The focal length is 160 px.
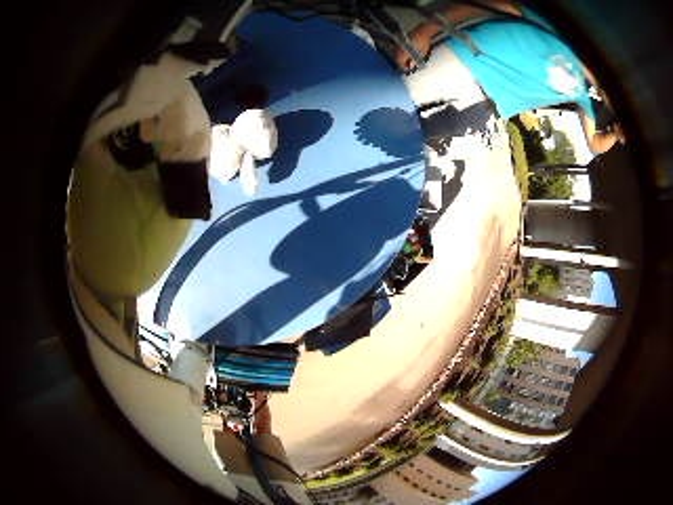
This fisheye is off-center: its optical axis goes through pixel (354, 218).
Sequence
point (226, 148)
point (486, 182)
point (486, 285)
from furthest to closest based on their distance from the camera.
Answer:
point (486, 285) > point (486, 182) > point (226, 148)

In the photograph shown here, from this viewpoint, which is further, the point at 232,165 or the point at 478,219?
the point at 478,219

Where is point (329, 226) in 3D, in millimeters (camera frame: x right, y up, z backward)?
(-49, 18, -337)

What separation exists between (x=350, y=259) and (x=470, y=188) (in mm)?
3022

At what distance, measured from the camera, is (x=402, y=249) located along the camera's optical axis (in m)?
1.172

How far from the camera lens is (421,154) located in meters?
0.476

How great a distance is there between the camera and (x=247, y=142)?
0.604 feet

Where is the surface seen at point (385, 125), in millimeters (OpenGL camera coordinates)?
(98, 315, -393)

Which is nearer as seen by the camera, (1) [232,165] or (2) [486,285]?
(1) [232,165]

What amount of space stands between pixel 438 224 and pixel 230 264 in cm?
211.1

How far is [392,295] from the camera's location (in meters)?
0.563

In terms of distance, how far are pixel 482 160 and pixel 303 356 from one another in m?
4.493

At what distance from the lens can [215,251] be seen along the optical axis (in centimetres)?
23.2

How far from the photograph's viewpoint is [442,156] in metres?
1.802

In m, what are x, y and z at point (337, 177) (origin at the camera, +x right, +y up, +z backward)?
(-0.032, 0.125, -0.337)

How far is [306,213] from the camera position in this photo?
31.1 cm

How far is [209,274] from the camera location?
0.226 metres

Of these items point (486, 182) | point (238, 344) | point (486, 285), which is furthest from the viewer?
point (486, 285)

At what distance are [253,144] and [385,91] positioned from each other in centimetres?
45.2

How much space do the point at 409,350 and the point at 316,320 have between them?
2201 millimetres

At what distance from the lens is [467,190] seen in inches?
90.87

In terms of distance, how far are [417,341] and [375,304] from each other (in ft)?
5.674

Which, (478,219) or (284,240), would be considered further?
(478,219)
